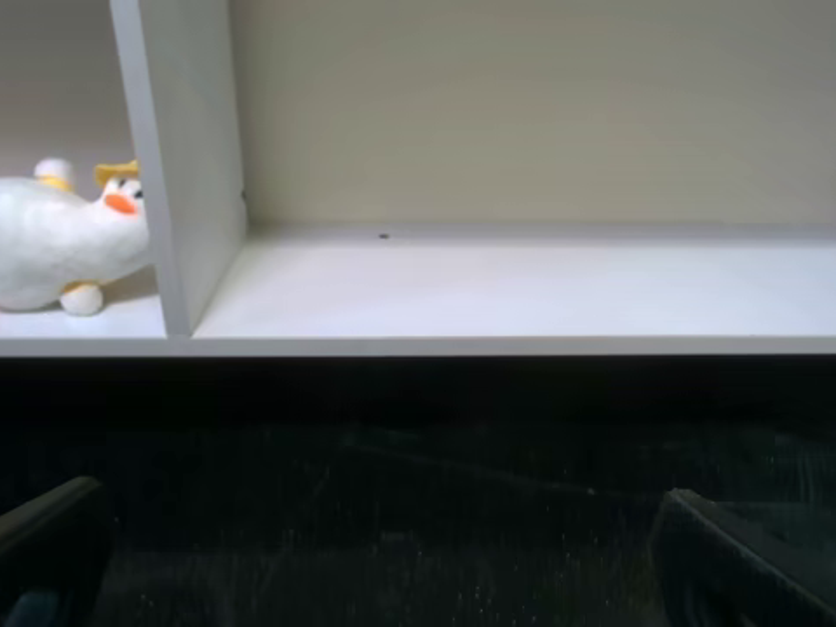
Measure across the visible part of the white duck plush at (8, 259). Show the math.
Actual size ≈ 7.5 cm
Edge pixels: (8, 178), (8, 309)
Size in pixels = 309 − 178 = 131 px
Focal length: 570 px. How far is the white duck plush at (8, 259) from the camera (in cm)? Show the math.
Depth = focal length × actual size / size in pixels = 570 × 7.5 / 131 = 32.6 cm
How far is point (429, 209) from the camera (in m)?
0.487
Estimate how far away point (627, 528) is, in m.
0.310
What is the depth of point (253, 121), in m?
0.447
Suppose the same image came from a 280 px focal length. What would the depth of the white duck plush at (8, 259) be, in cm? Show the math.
Depth = focal length × actual size / size in pixels = 280 × 7.5 / 131 = 16.0 cm
